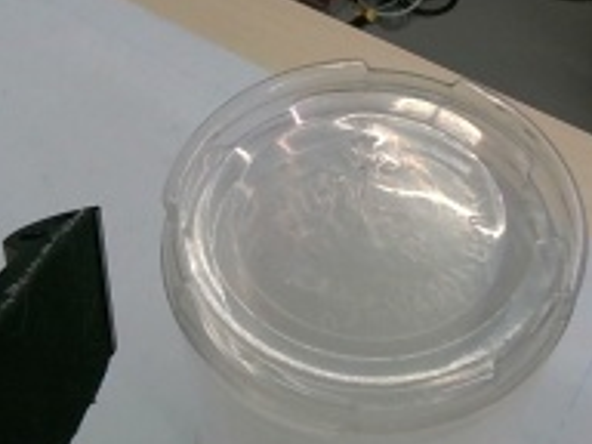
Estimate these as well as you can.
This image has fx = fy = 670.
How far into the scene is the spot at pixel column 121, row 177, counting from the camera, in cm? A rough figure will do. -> 32 cm.
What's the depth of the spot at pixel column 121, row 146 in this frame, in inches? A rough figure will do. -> 13 in.
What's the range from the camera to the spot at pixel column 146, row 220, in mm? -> 302 mm.
